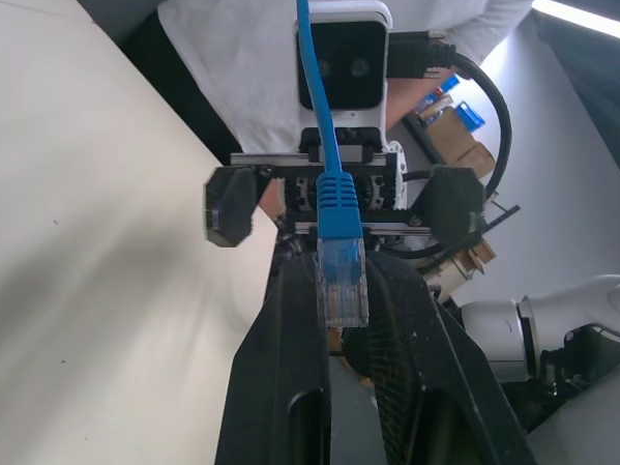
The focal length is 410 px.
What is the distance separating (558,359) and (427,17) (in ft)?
1.759

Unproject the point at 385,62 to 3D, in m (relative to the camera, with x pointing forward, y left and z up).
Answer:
(0.188, -0.035, 0.079)

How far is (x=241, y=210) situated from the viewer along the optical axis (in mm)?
174

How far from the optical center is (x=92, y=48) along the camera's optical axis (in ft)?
1.712

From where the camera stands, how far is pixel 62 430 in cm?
20.5

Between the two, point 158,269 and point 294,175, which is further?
point 158,269

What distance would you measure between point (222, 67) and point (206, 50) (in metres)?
0.037

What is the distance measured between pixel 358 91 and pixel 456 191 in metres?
0.073

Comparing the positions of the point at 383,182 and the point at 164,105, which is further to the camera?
the point at 164,105

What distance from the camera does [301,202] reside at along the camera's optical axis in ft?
0.666

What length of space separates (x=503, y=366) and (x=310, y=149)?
8.88 inches

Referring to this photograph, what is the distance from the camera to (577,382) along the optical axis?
0.944 feet

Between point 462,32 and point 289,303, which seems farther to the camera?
point 462,32

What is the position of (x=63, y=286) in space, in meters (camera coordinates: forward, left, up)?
(0.258, 0.158, -0.035)

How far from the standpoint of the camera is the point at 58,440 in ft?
0.659

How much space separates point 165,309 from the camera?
0.331m

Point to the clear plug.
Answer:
(344,282)

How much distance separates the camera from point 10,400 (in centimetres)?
19.4
